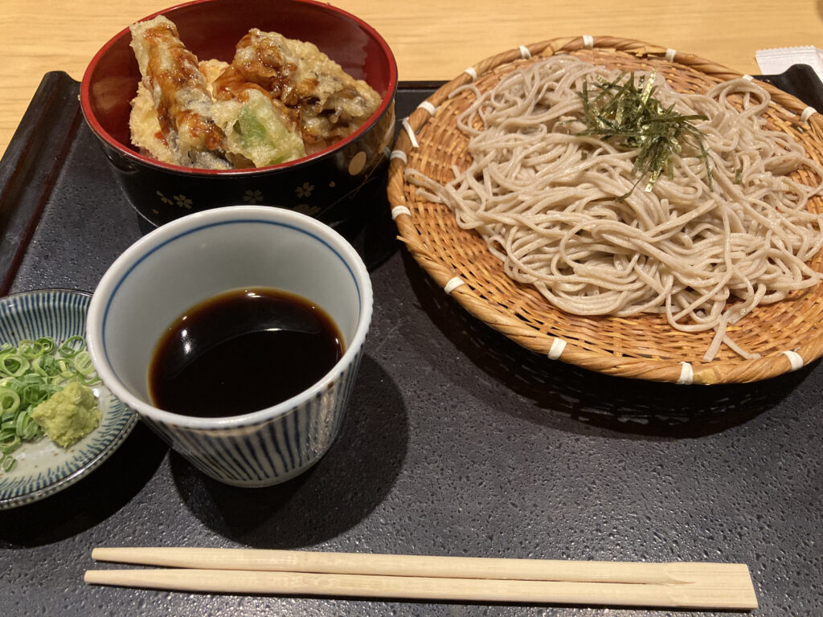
- Who's farther from the camera here, the pair of disposable chopsticks or pixel <715, 244>?
- In this photo, of the pair of disposable chopsticks and pixel <715, 244>, the more distant one is pixel <715, 244>.
- The dark dipping sauce is how far from the camera, in centimetres?
- The camera sees the dark dipping sauce at a depth of 23.5 cm.
- Distance, the dark dipping sauce at <243, 353> to the pair of disposable chopsticks at <431, 578>, in centimetres?
- Straight-line distance, the dark dipping sauce at <243, 353> to the pair of disposable chopsticks at <431, 578>: 9.1 cm.
- the camera and the wasabi paste more than 10 cm apart?
- yep
